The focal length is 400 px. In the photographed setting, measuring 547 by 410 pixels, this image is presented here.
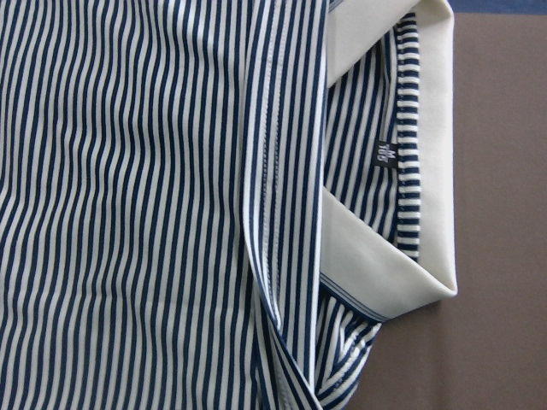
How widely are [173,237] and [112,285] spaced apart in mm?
42

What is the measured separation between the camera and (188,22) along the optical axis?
9.11 inches

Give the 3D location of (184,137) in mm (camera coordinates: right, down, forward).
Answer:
(-51, -38, 224)

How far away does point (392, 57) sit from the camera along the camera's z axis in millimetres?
218

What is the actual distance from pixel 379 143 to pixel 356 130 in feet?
0.05

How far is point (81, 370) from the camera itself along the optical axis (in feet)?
0.70

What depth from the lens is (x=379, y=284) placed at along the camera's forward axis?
204mm

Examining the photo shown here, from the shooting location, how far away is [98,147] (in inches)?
9.07

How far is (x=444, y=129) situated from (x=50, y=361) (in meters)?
0.25

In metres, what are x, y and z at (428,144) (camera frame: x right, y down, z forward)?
(0.083, -0.032, 0.212)

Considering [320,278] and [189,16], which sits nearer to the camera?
[320,278]

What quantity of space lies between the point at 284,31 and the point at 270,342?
0.567ft

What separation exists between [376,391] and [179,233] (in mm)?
135

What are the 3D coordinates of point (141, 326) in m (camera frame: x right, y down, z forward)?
(-0.072, 0.066, 0.213)

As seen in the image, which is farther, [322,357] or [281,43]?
[281,43]

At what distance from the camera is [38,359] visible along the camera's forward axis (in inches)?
8.41

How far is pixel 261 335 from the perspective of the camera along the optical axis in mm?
207

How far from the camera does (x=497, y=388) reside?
0.20 m

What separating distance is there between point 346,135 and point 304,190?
0.134ft

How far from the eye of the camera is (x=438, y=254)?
20.4 cm
